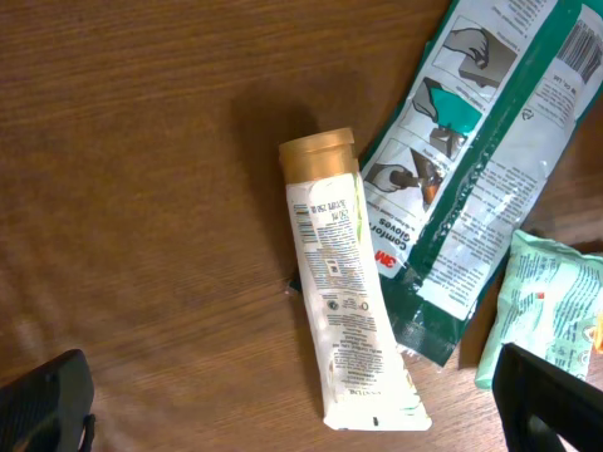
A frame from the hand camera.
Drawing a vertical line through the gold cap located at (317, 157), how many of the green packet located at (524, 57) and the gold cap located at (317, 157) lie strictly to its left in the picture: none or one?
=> None.
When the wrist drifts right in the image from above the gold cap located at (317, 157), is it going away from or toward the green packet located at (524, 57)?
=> Toward.
